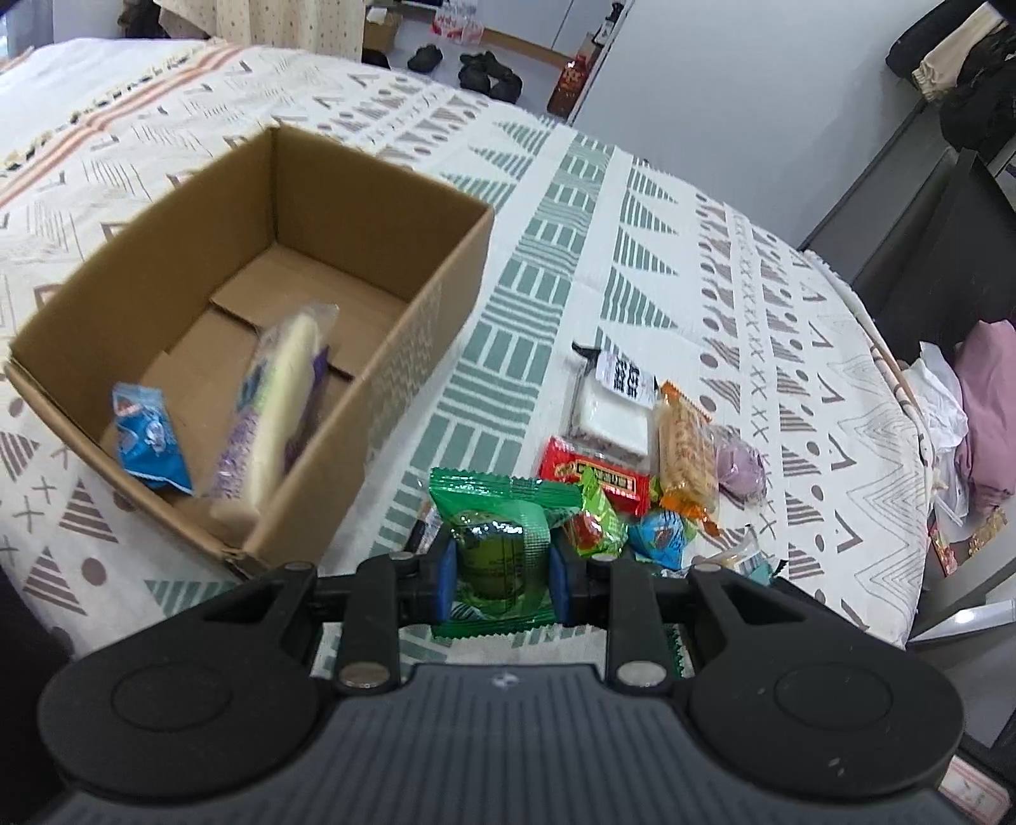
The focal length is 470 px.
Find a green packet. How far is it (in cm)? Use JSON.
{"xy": [502, 520], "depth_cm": 13.0}
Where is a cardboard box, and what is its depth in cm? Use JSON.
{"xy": [294, 219], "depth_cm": 25.8}
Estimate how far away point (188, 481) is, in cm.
19.3
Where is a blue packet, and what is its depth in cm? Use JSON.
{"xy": [150, 450], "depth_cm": 17.0}
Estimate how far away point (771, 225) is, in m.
1.36
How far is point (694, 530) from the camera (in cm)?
26.2
